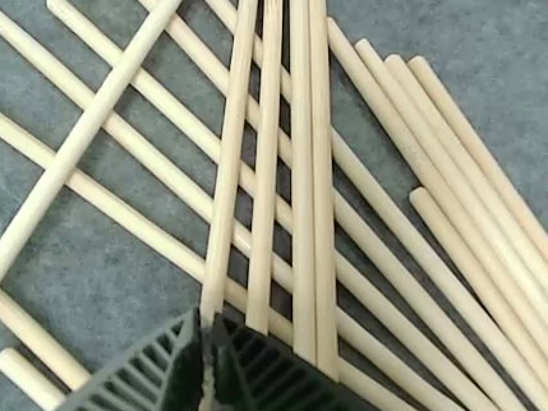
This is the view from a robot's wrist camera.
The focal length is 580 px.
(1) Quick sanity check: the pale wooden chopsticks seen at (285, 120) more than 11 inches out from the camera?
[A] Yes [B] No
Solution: B
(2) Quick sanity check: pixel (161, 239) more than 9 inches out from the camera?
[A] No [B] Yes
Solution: A
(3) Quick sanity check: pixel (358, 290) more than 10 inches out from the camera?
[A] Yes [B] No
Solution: B
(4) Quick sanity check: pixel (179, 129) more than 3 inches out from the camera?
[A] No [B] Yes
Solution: B
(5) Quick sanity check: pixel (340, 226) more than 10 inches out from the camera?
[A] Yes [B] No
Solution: B
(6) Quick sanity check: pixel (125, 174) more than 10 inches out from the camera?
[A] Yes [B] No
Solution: B
